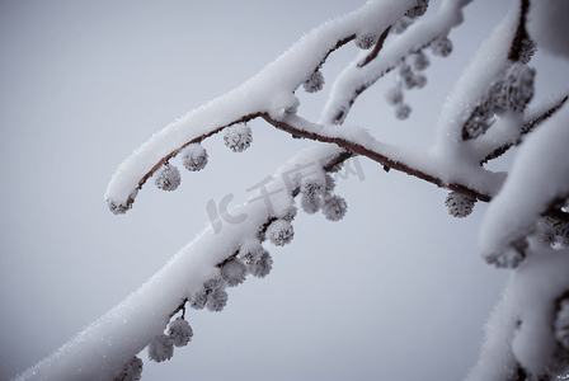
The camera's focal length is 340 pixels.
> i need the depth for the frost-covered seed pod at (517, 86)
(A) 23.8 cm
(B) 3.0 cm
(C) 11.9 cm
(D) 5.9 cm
C
